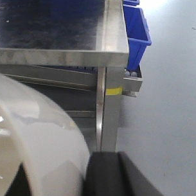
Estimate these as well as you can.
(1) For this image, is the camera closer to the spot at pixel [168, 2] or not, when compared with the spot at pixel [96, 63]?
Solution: No.
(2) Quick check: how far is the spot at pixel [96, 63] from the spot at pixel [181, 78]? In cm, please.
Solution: 116
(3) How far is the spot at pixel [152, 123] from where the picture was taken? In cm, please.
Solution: 147
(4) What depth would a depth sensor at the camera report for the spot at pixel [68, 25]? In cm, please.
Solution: 69
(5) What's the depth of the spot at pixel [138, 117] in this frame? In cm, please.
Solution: 150
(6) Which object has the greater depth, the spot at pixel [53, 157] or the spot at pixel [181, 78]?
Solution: spot at pixel [181, 78]
